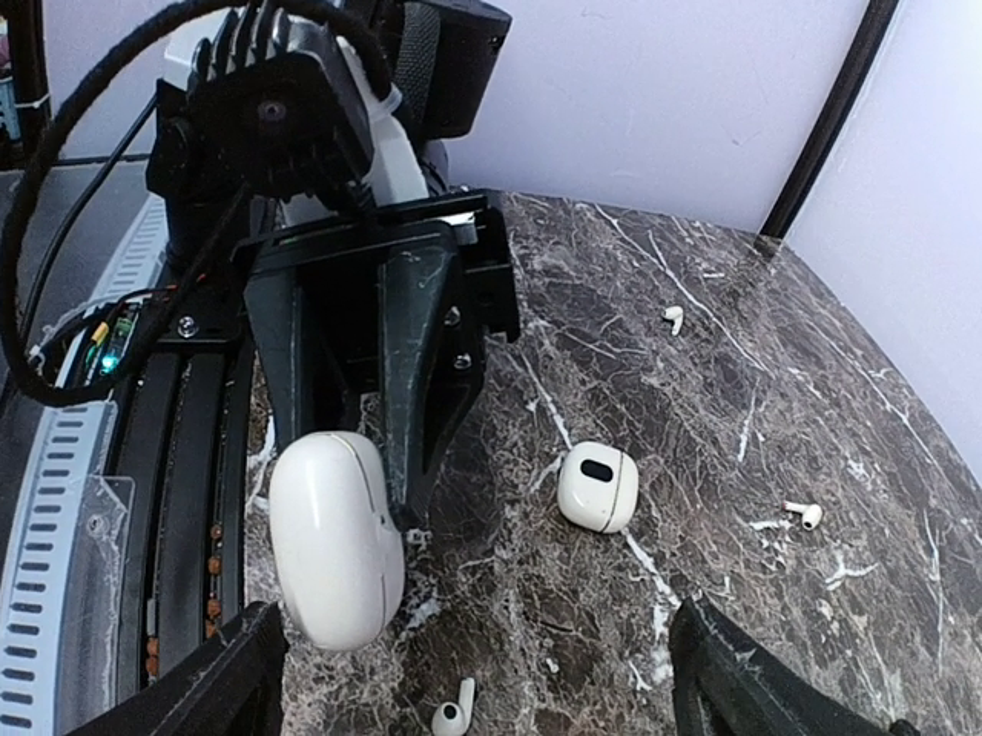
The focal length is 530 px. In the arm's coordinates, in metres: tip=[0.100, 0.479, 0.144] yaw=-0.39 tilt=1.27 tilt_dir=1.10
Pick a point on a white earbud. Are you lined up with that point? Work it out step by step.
White earbud: pixel (451, 719)
Spot straight below the gripper: (398, 723)
Error right in the image ≈ 0.022 m
Error up in the image ≈ 0.002 m
Image right, in the arm's axes = (cos(yaw), sin(yaw)) = (cos(-0.39), sin(-0.39)) = (0.925, -0.380)
Image up, in the arm's axes = (-sin(yaw), cos(yaw)) = (0.380, 0.925)
Move = error right * image right + error up * image up = 0.022 * (0.925, -0.380) + 0.002 * (0.380, 0.925) = (0.021, -0.007) m
New position = tip + move = (0.100, 0.479) + (0.021, -0.007) = (0.121, 0.472) m
Distance to move = sqrt(0.021^2 + (-0.007)^2) = 0.022 m
Lined up (within 0.02 m)? 0.022 >= 0.02, so no
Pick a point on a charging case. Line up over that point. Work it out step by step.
Charging case: pixel (335, 537)
Spot straight below the gripper: (398, 723)
Error right in the image ≈ -0.031 m
Error up in the image ≈ 0.020 m
Image right, in the arm's axes = (cos(yaw), sin(yaw)) = (cos(-0.39), sin(-0.39)) = (0.925, -0.380)
Image up, in the arm's axes = (-sin(yaw), cos(yaw)) = (0.380, 0.925)
Move = error right * image right + error up * image up = -0.031 * (0.925, -0.380) + 0.020 * (0.380, 0.925) = (-0.021, 0.030) m
New position = tip + move = (0.100, 0.479) + (-0.021, 0.030) = (0.079, 0.509) m
Distance to move = sqrt((-0.021)^2 + 0.030^2) = 0.037 m
Lined up before the move (within 0.02 m)? 0.037 >= 0.02, so no
